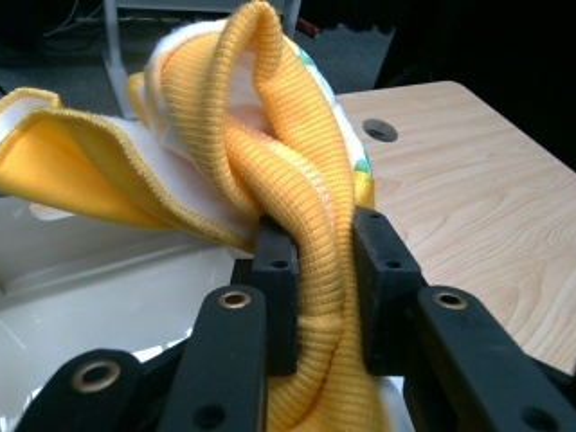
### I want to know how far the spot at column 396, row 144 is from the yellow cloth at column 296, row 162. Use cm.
44.1 cm

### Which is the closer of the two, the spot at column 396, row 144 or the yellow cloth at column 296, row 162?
the yellow cloth at column 296, row 162

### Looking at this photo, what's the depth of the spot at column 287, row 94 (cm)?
9.7 cm

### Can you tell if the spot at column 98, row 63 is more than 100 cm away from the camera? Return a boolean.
true

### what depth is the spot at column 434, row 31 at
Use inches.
51.8 in

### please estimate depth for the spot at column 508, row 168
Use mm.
529 mm

